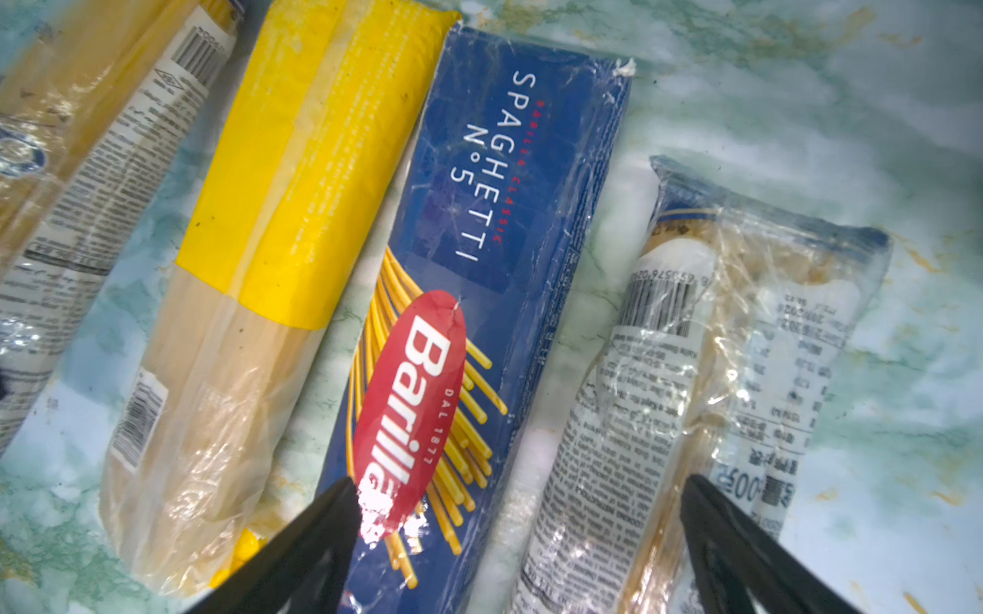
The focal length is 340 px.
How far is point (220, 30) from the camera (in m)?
0.169
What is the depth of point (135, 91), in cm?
15.2
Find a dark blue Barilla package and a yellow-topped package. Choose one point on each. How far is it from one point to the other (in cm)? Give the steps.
Dark blue Barilla package: at (524, 111), depth ≈ 12.7 cm
Yellow-topped package: at (343, 62), depth ≈ 14.8 cm
Gap across the image ≈ 8.3 cm
Depth gap = 14.8 - 12.7 = 2.1 cm
Total distance = √(gap across the image² + depth gap²) = √(8.3² + 2.1²) = 8.6 cm
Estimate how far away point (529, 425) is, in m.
0.154
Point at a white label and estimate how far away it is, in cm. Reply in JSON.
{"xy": [633, 397], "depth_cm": 11.6}
